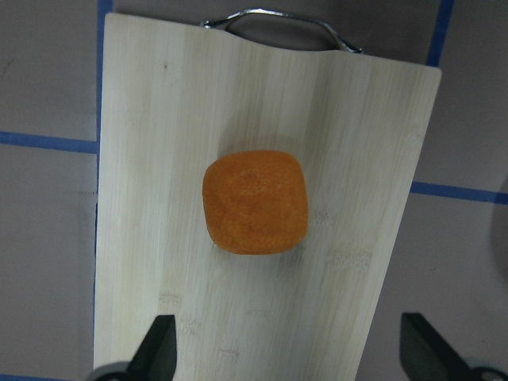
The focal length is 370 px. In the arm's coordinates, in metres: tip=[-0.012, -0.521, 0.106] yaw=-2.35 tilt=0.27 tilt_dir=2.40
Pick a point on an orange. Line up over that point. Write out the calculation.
Orange: pixel (255, 194)
Going straight down, the gripper lands at: (276, 254)
Gap right in the picture ≈ -0.012 m
Gap up in the picture ≈ 0.039 m
Picture right, in the arm's axes = (cos(yaw), sin(yaw)) = (cos(-2.35), sin(-2.35)) = (-0.703, -0.711)
Picture up, in the arm's axes = (-sin(yaw), cos(yaw)) = (0.711, -0.703)
Move = gap right × picture right + gap up × picture up = -0.012 × (-0.703, -0.711) + 0.039 × (0.711, -0.703) = (0.036, -0.019) m
New position = tip + move = (-0.012, -0.521) + (0.036, -0.019) = (0.024, -0.540) m
Distance to move = √(0.036² + (-0.019)²) = 0.041 m
Lined up to begin with (within 0.02 m)? 0.041 ≥ 0.02, so no
